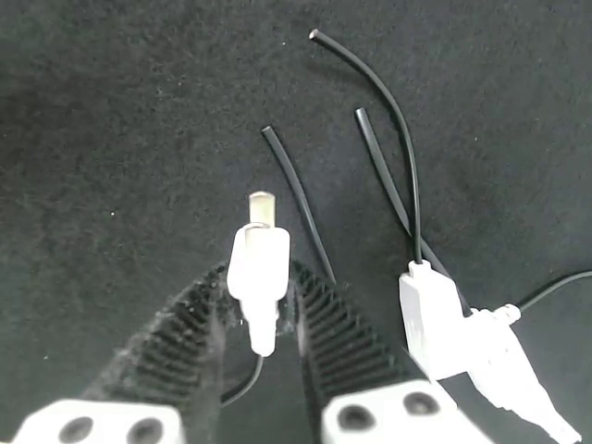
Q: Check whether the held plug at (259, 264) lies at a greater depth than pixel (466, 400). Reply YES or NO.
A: NO
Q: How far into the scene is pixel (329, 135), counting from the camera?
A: Around 19.4 centimeters
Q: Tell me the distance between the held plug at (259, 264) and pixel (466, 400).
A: Around 20.3 centimeters
